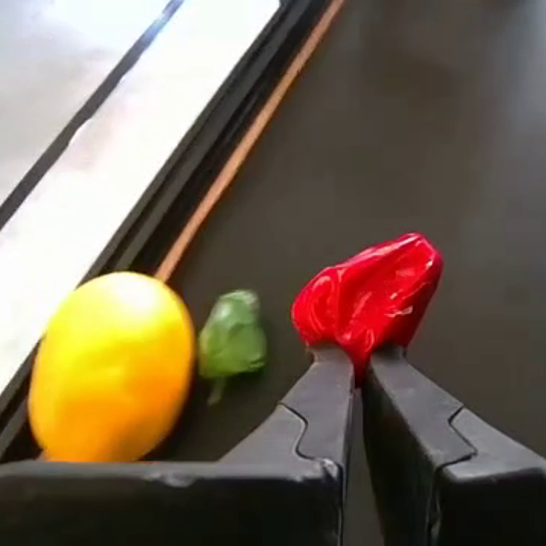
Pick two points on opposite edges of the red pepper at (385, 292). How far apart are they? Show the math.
Actual size ≈ 3.5 cm
Edges: (311, 345), (438, 255)
Size in the image = √((438 − 311)² + (345 − 255)²) = 156 px
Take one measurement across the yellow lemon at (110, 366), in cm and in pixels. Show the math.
Actual size ≈ 5.6 cm
Edges: (34, 365), (192, 369)
Size in the image = √((192 − 34)² + (369 − 365)²) = 158 px
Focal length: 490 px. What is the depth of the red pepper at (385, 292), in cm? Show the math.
Depth = focal length × actual size / size in the image = 490 × 3.5 / 156 = 11.0 cm
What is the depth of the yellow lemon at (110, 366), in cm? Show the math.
Depth = focal length × actual size / size in the image = 490 × 5.6 / 158 = 17.4 cm
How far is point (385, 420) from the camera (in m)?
0.081
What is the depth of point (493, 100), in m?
0.264
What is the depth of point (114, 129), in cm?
143.1
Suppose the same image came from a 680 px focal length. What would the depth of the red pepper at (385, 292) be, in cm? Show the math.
Depth = focal length × actual size / size in the image = 680 × 3.5 / 156 = 15.3 cm
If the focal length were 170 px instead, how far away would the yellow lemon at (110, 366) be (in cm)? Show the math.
Depth = focal length × actual size / size in the image = 170 × 5.6 / 158 = 6.0 cm
